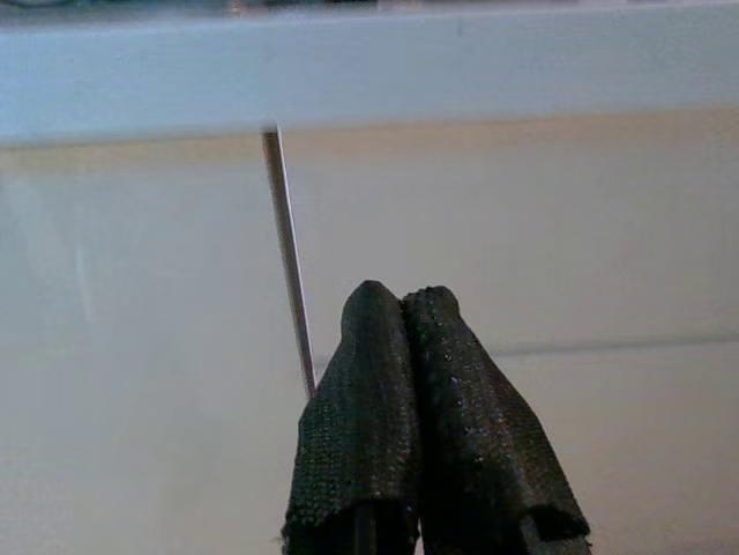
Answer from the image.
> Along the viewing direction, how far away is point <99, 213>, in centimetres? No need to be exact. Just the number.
21
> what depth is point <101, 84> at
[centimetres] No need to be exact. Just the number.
16
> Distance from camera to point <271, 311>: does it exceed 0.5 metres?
no
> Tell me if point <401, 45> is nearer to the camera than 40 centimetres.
yes
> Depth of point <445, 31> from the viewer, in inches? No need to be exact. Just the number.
6
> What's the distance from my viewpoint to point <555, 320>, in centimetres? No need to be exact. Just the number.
26
